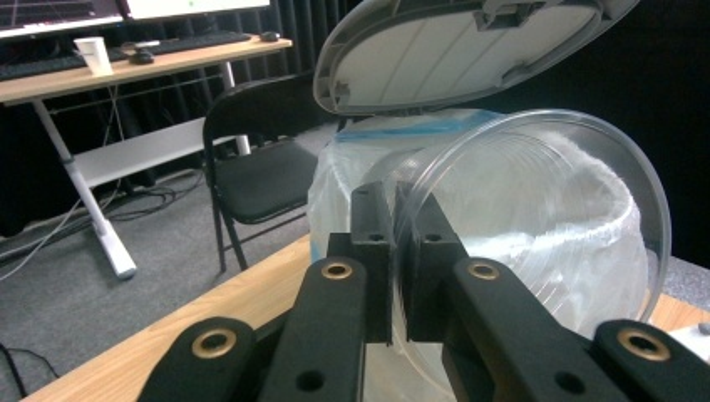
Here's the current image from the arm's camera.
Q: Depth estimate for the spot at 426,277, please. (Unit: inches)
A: 3
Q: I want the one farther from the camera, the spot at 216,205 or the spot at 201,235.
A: spot at 201,235
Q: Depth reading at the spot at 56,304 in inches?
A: 52
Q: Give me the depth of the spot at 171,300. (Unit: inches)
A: 51
